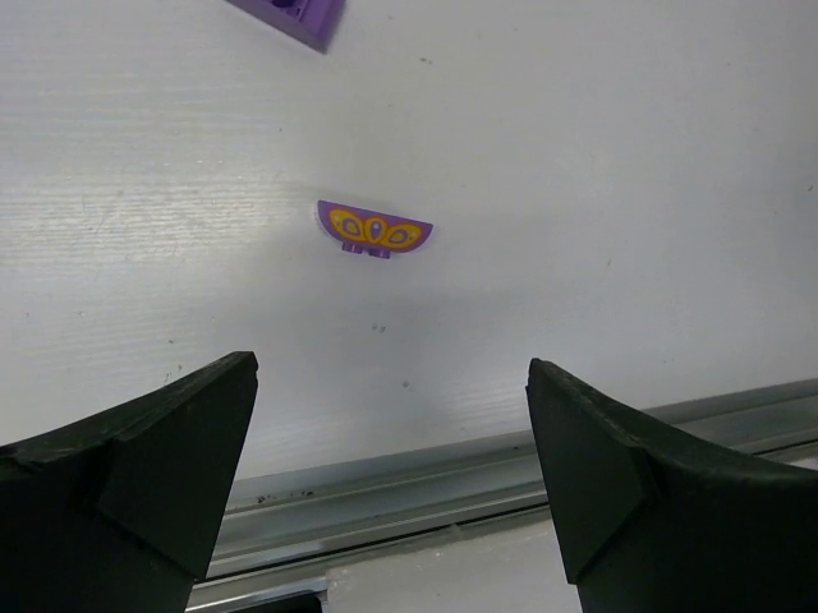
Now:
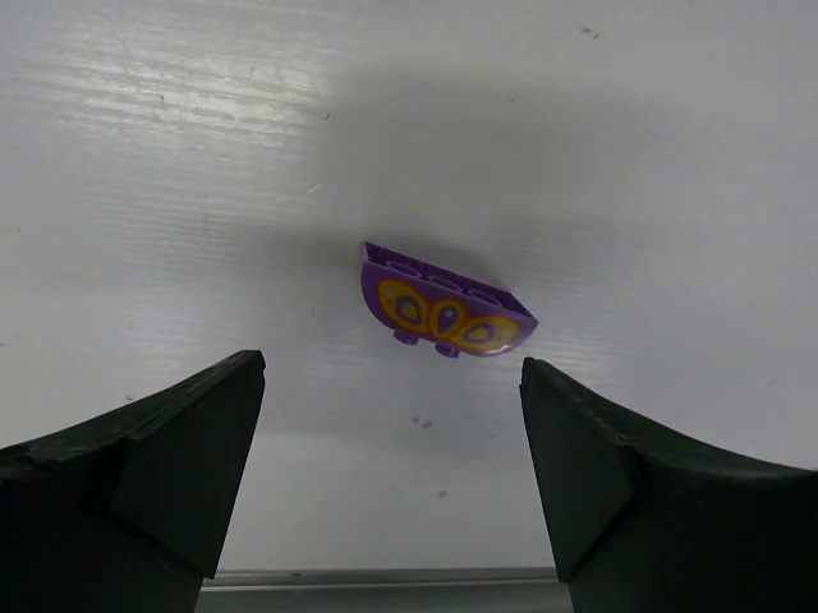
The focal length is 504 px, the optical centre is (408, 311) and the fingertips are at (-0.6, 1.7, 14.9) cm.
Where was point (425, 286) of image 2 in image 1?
[359, 212]
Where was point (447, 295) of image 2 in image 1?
[373, 215]
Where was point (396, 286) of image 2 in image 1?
[341, 213]
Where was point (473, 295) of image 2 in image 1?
[389, 216]
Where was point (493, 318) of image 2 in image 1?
[404, 225]
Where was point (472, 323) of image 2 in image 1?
[392, 230]
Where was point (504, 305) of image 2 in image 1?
[409, 220]
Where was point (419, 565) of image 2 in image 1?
[400, 450]
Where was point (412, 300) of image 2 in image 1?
[352, 220]
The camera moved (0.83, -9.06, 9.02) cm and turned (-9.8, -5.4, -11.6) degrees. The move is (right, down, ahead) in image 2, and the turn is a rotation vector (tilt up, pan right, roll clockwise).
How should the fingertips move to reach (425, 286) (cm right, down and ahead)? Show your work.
In image 1: (359, 212)
Lens distortion: small
With the camera's turn undone = (359, 212) rotated by (9.8, 5.4, 11.6) degrees = (436, 116)
Disparity in y = 116 - 286 = -170 px
Pixels from centre = 116 - 311 = -195 px
Depth = (focal length * move down - pixels from centre * move ahead) / disparity = (504 * (-9.06) - (-195) * 9.02) / (-170) = (-4566.24 - (-1758.9)) / (-170) = -2807.34 / (-170) = 16.5 cm
Right of the camera = (x - centre x) * depth / focal length = (425 - 408) * 16.5 / 504 = 0.6 cm
Down from the camera = (y - centre y) * depth / focal length = (286 - 311) * 16.5 / 504 = -0.8 cm
From the fingertips = (right, down, depth) - fingertips = (0.6, -0.8, 16.5) - (-0.6, 1.7, 14.9) = (1.2, -2.5, 1.6) cm
Would the fingertips close on that exact spot? no
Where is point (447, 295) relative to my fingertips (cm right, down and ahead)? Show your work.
In image 1: (373, 215)
Lens distortion: small
With the camera's turn undone = (373, 215) rotated by (9.8, 5.4, 11.6) degrees = (450, 122)
Disparity in y = 122 - 295 = -173 px
Pixels from centre = 122 - 311 = -189 px
Depth = (focal length * move down - pixels from centre * move ahead) / disparity = (504 * (-9.06) - (-189) * 9.02) / (-173) = (-4566.24 - (-1704.78)) / (-173) = -2861.46 / (-173) = 16.5 cm
Right of the camera = (x - centre x) * depth / focal length = (447 - 408) * 16.5 / 504 = 1.3 cm
Down from the camera = (y - centre y) * depth / focal length = (295 - 311) * 16.5 / 504 = -0.5 cm
From the fingertips = (right, down, depth) - fingertips = (1.3, -0.5, 16.5) - (-0.6, 1.7, 14.9) = (1.9, -2.2, 1.6) cm
Would the fingertips close on that exact spot? no
